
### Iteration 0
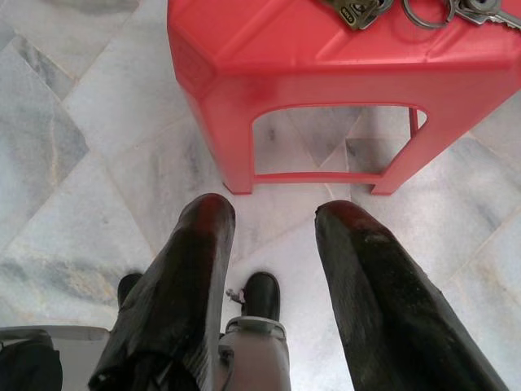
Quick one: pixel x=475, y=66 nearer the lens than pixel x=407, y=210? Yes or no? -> yes
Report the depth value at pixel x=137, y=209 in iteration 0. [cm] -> 66.8
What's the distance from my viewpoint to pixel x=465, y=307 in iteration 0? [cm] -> 61.8

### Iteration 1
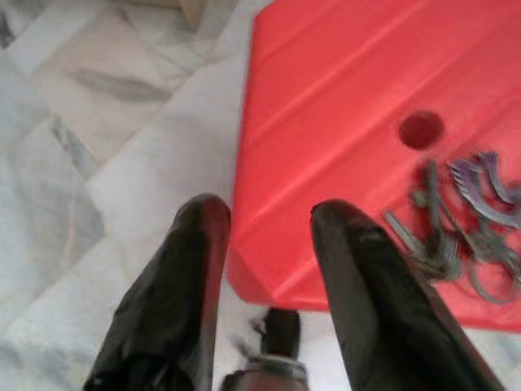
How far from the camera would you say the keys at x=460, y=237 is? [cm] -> 19.6
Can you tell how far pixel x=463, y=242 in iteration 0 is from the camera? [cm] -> 62.9
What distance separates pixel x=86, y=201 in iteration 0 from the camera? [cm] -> 68.0
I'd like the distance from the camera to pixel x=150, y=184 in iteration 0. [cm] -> 67.2
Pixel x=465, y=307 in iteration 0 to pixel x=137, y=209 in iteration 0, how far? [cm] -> 66.4
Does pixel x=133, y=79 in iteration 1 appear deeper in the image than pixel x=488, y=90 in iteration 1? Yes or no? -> yes
